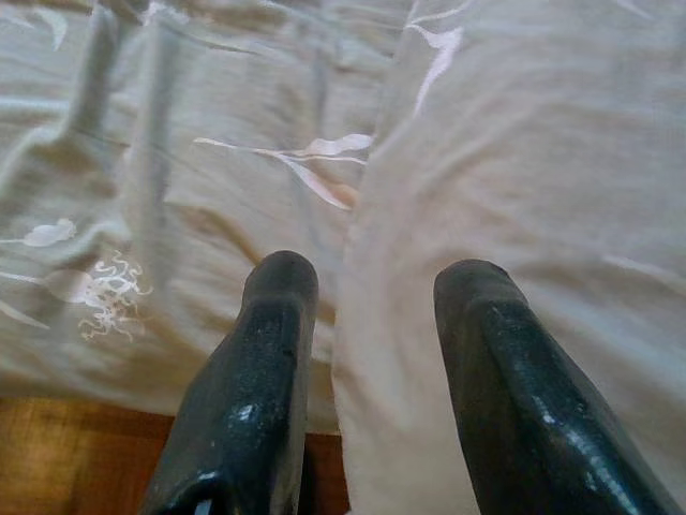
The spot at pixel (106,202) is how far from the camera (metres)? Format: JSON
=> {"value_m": 0.297}
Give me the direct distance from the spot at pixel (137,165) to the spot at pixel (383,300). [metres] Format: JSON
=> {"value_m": 0.198}
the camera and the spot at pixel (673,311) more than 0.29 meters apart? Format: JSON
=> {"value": false}
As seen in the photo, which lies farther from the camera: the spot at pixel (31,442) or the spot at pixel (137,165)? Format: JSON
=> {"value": "spot at pixel (31,442)"}
